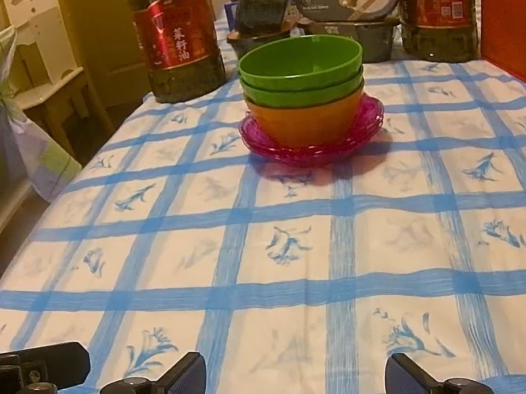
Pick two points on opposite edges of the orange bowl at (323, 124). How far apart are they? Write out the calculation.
Real size ≈ 11.6 cm
Edges: (259, 124), (356, 112)
Size in pixels = √((356 - 259)² + (124 - 112)²) = 98 px
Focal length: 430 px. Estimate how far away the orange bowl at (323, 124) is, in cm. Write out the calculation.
Distance from the camera = focal length × real size / size in pixels = 430 × 11.6 / 98 = 50.9 cm
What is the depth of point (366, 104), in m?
0.54
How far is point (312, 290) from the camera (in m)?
0.38
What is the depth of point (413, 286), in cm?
35.9
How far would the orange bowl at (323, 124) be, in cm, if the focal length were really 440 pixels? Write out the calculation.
Distance from the camera = focal length × real size / size in pixels = 440 × 11.6 / 98 = 52.1 cm
